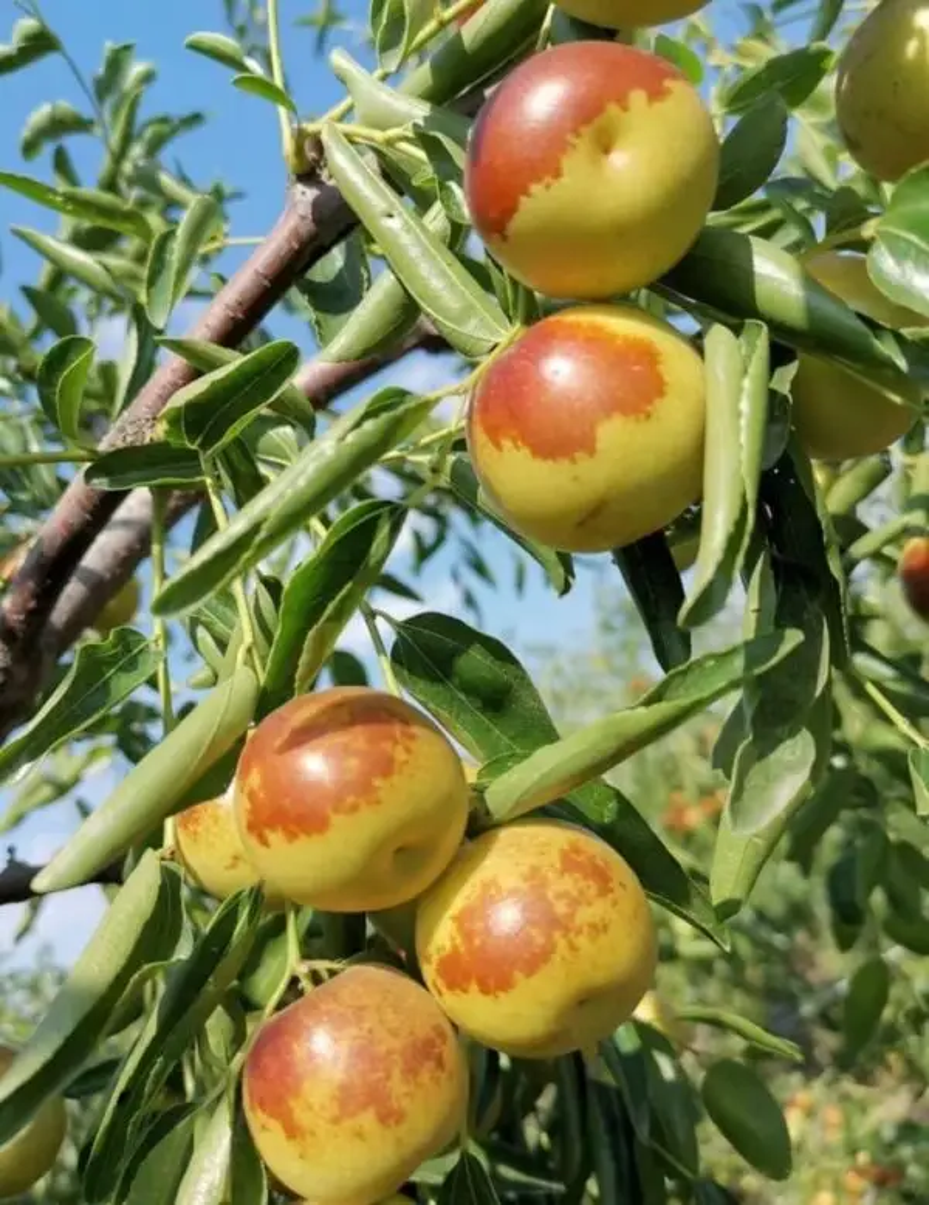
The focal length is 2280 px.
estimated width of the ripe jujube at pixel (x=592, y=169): 0.04m
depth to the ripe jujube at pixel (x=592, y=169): 0.34m
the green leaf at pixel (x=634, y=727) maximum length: 0.06m
